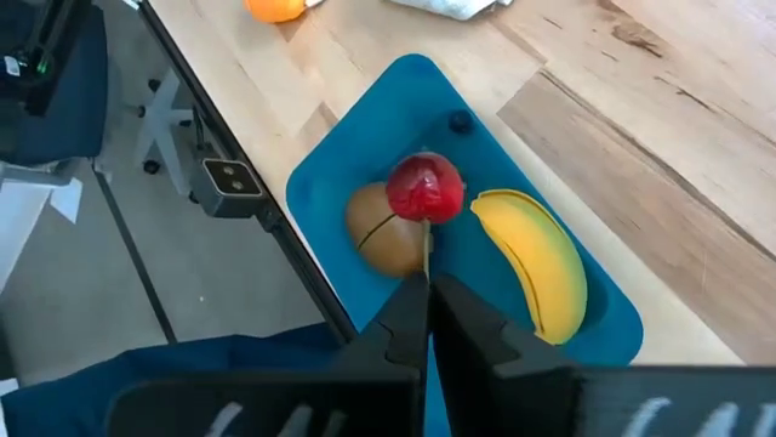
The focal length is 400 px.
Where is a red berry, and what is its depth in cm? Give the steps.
Pixel: (423, 192)
Edge pixels: (386, 188), (463, 188)
Apparent size = 463 - 386 = 77 px
True size: about 2.4 cm
Distance from the camera = focal length * true size / apparent size = 400 * 2.4 / 77 = 12.5 cm
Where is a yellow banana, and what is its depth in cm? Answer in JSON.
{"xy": [532, 262], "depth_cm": 21.4}
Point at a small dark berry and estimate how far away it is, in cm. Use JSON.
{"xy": [458, 121], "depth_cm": 26.4}
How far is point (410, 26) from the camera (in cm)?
29.1
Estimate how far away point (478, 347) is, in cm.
6.4
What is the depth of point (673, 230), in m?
0.210
